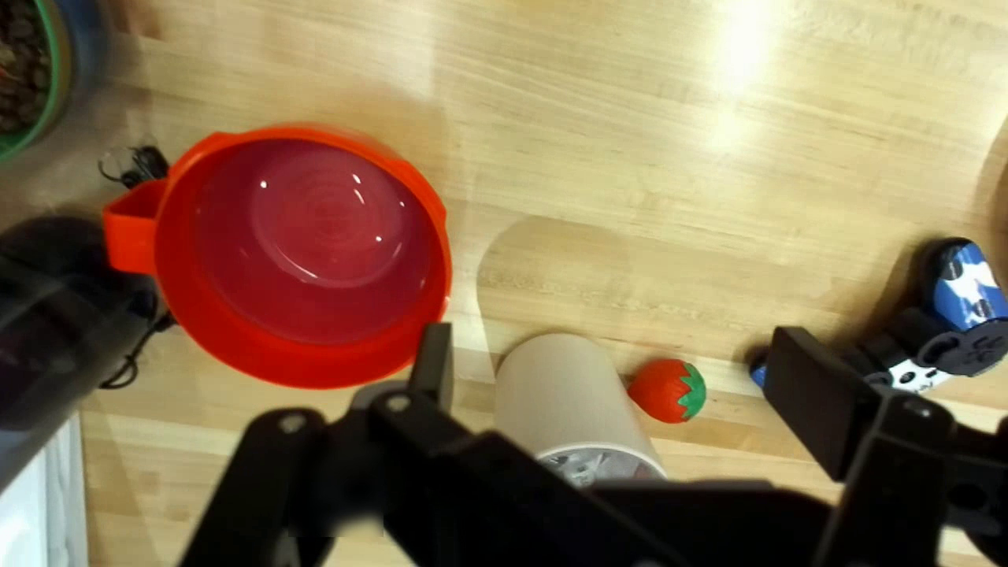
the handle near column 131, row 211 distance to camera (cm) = 27.5
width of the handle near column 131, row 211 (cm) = 2.3
